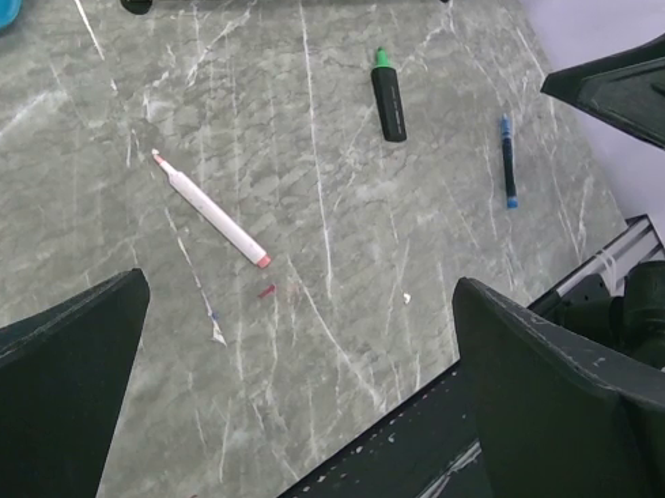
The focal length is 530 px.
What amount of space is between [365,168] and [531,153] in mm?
266

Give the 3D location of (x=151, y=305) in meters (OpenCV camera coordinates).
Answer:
(-0.119, 0.037, 0.351)

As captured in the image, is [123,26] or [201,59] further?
[201,59]

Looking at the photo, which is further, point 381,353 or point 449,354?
point 449,354

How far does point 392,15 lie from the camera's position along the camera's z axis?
1.856 ft

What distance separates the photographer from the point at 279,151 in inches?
17.26

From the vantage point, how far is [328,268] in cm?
43.7

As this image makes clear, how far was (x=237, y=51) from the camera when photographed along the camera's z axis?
44.0 centimetres

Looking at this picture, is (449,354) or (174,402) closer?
(174,402)

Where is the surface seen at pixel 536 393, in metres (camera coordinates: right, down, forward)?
(0.035, 0.025, 0.094)

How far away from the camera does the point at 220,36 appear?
0.434m

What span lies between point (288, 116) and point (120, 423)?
0.272 metres

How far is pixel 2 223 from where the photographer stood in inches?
12.30

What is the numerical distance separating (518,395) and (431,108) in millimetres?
498

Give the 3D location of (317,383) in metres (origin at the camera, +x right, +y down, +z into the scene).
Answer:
(-0.011, 0.101, 0.406)

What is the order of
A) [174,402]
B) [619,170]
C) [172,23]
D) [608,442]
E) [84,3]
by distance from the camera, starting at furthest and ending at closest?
[619,170]
[172,23]
[84,3]
[174,402]
[608,442]

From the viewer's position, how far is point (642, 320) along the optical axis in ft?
1.548

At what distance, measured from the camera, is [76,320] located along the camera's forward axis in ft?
0.352

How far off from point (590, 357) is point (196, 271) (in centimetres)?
31.4

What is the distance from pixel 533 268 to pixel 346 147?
260mm

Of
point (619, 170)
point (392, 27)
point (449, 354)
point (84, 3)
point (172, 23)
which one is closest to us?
point (84, 3)

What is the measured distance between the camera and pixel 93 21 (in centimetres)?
37.4

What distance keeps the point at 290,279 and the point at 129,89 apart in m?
0.184
